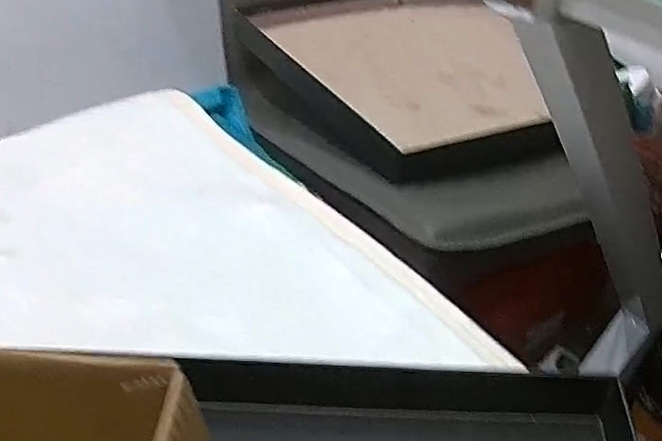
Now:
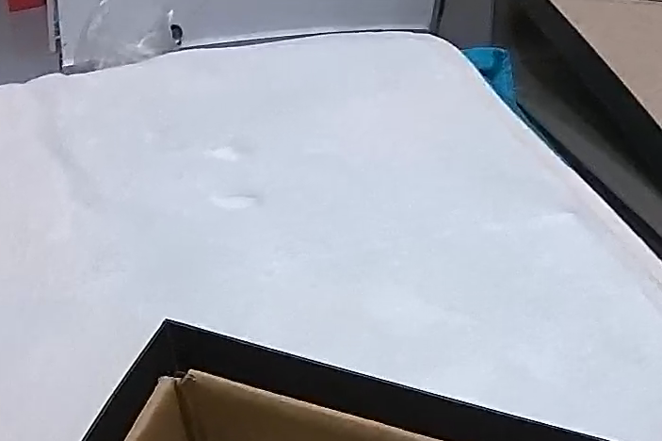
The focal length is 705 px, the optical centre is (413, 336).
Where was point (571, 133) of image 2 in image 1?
[294, 142]
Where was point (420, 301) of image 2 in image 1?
[128, 299]
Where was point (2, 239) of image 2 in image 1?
out of view
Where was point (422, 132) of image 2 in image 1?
[146, 170]
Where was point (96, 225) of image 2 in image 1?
out of view
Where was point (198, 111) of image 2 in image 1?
out of view
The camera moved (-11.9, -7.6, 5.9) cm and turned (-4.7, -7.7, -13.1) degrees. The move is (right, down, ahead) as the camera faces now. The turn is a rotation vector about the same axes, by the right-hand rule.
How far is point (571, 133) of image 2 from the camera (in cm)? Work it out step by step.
Same point in image 1: (294, 142)
Lens distortion: too large to triangulate
Depth by eye ≈ 61.2 cm
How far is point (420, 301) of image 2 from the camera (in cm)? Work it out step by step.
Same point in image 1: (128, 299)
Lens distortion: too large to triangulate
Depth by eye ≈ 39.8 cm
